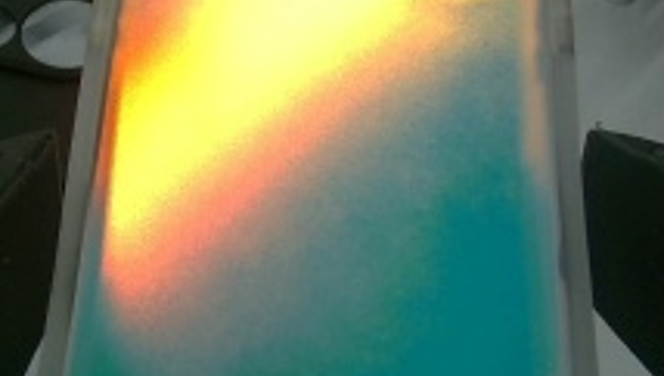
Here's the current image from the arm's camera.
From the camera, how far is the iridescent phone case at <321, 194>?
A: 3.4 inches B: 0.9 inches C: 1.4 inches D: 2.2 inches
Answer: A
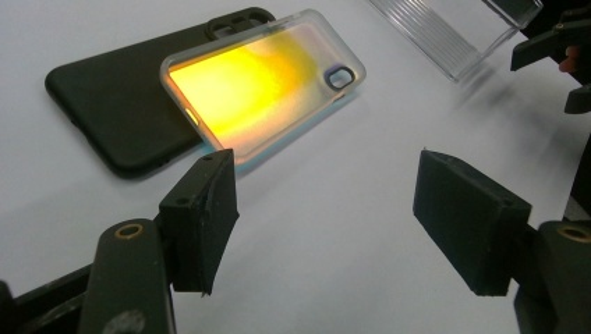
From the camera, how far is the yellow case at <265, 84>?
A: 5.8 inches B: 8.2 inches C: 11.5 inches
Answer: B
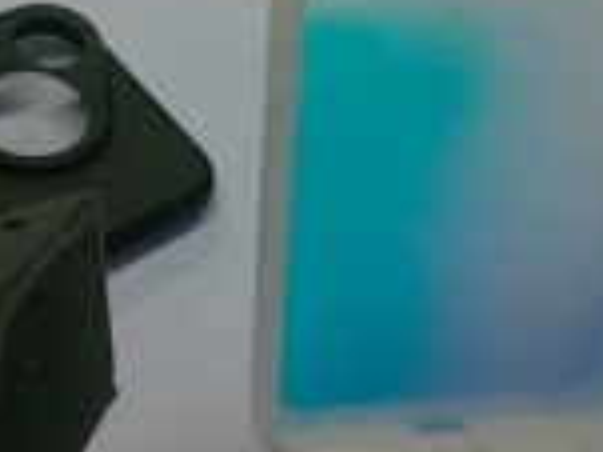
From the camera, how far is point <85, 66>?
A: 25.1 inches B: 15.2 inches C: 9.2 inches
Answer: C
